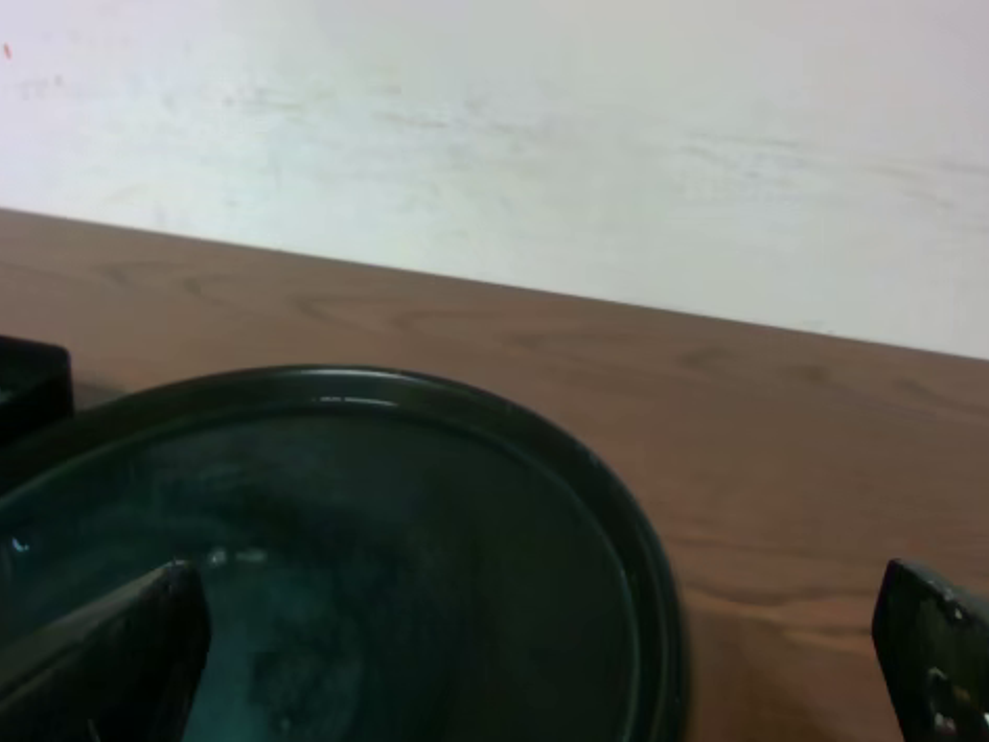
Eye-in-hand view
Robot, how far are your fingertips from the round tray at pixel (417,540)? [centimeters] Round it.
25 cm.

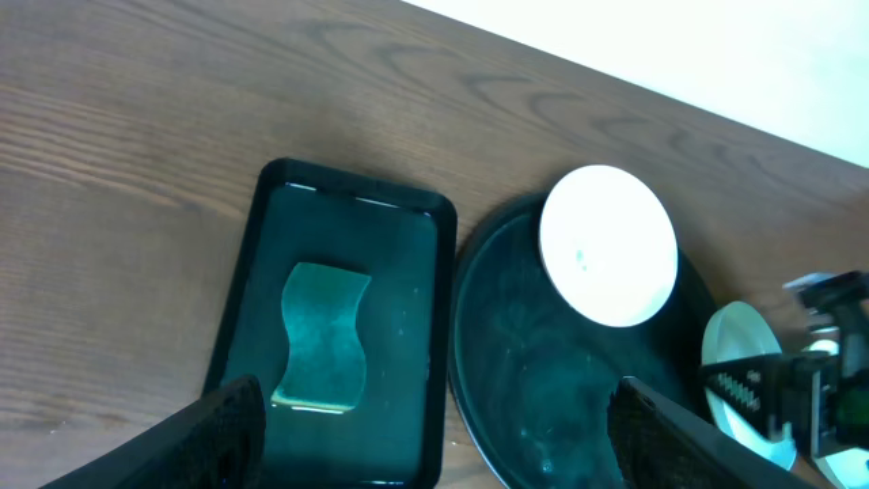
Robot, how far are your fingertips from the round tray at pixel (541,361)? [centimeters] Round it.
38 cm.

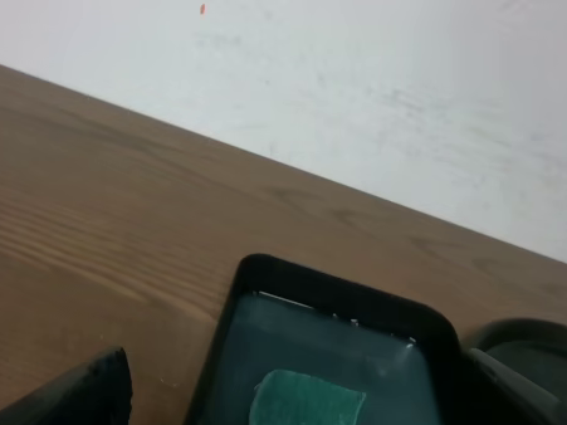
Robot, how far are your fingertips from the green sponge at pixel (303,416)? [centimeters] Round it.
17 cm.

